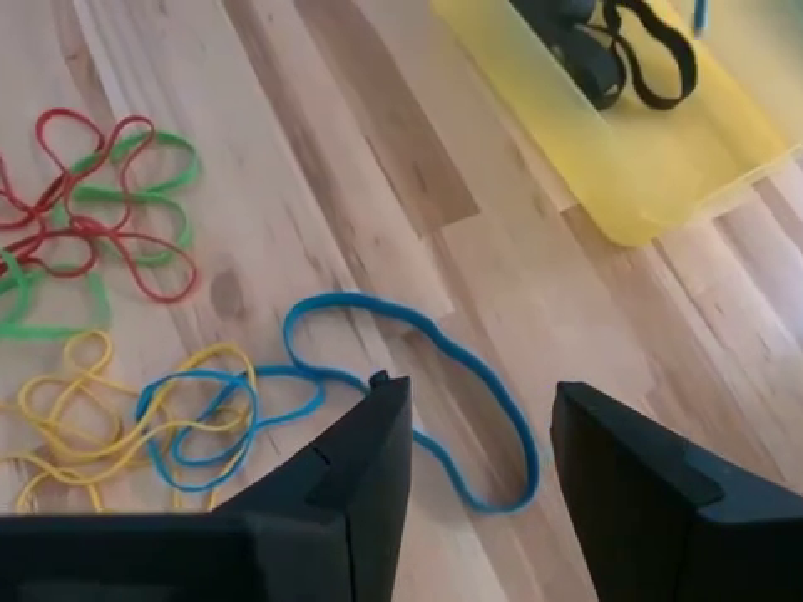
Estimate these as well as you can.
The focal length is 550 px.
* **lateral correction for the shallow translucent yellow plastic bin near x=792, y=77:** Right
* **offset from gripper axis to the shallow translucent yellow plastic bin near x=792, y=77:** 9.1in right and 2.8in up
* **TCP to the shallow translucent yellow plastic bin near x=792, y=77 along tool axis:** 12.0in
